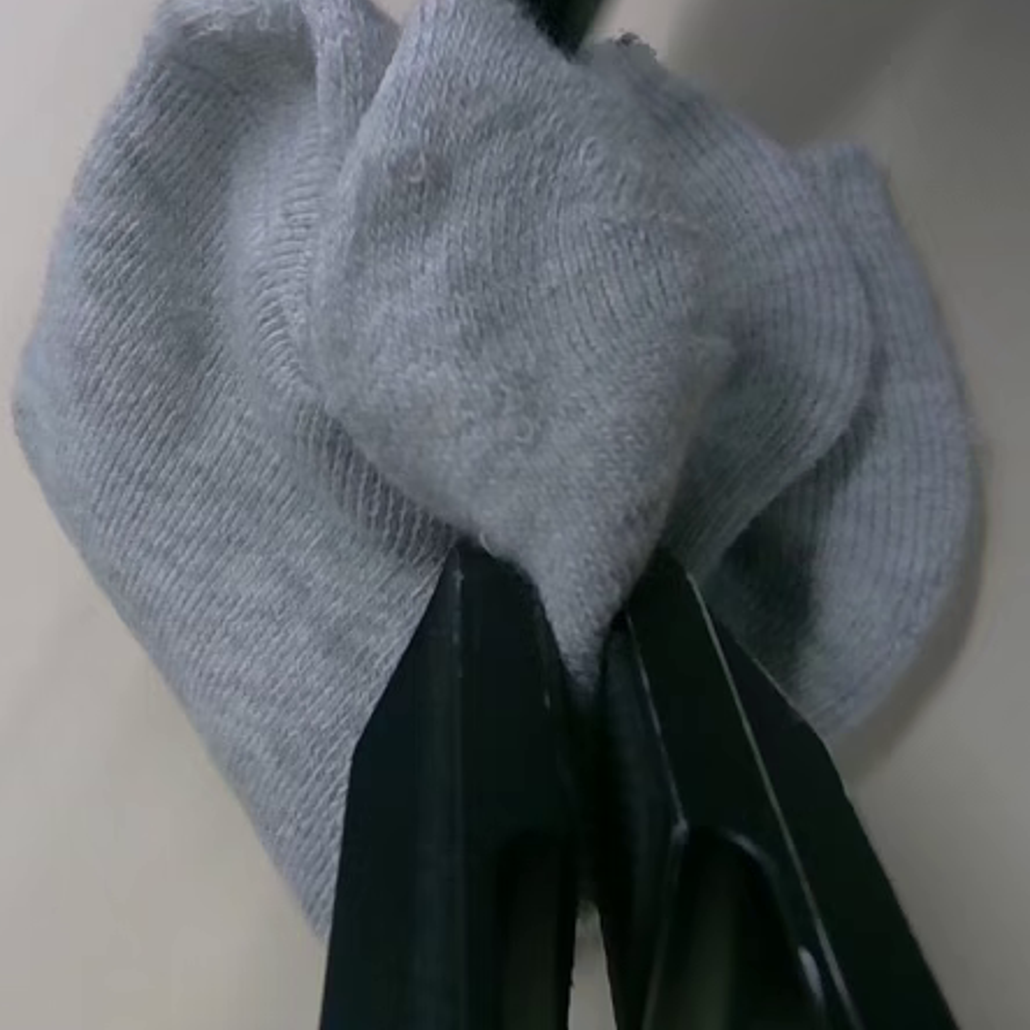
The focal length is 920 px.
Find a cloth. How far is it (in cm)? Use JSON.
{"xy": [428, 281], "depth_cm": 7.9}
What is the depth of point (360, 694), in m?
0.095
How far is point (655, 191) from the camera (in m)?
0.078
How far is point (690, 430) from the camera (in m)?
0.078
